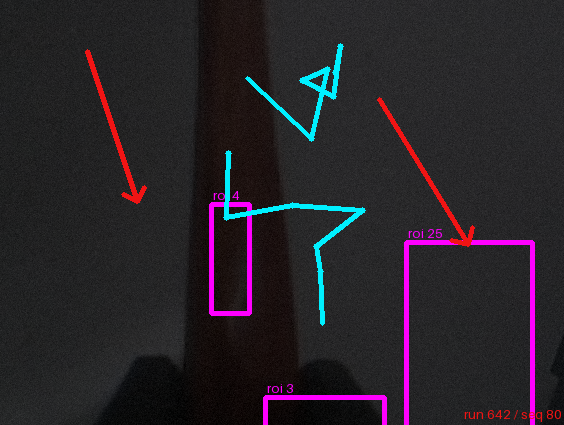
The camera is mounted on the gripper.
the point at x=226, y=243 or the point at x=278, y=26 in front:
point at x=226, y=243
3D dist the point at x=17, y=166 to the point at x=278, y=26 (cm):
9.9
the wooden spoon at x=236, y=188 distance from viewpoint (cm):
10.9
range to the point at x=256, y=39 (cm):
11.3
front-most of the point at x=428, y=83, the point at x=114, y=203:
point at x=114, y=203
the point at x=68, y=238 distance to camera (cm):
28.0
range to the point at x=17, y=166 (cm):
25.5
